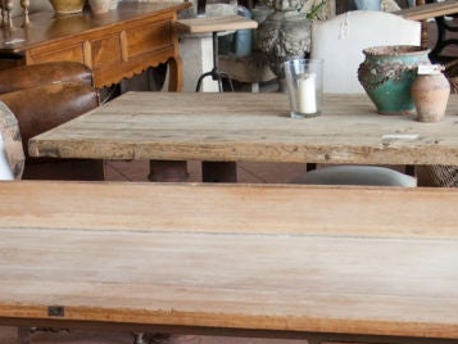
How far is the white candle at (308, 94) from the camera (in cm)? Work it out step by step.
Endpoints: (304, 73), (309, 116)
Physical size ≈ 14.9 cm
Apparent size = √((309 − 304)² + (116 − 73)²) = 43 px
Focal length ≈ 1600 px
Depth = focal length × physical size ÷ apparent size = 1600 × 14.9 ÷ 43 = 554.4 cm
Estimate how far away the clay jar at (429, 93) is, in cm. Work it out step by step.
Endpoints: (431, 63), (431, 123)
Physical size ≈ 19.4 cm
Apparent size = 123 − 63 = 60 px
Depth = focal length × physical size ÷ apparent size = 1600 × 19.4 ÷ 60 = 517.3 cm
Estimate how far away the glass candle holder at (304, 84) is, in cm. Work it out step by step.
Endpoints: (300, 58), (303, 117)
Physical size ≈ 20.5 cm
Apparent size = √((303 − 300)² + (117 − 58)²) = 59 px
Depth = focal length × physical size ÷ apparent size = 1600 × 20.5 ÷ 59 = 555.9 cm
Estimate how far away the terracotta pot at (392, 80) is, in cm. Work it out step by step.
Endpoints: (361, 61), (427, 61)
Physical size ≈ 22.6 cm
Apparent size = 427 − 361 = 66 px
Depth = focal length × physical size ÷ apparent size = 1600 × 22.6 ÷ 66 = 547.9 cm
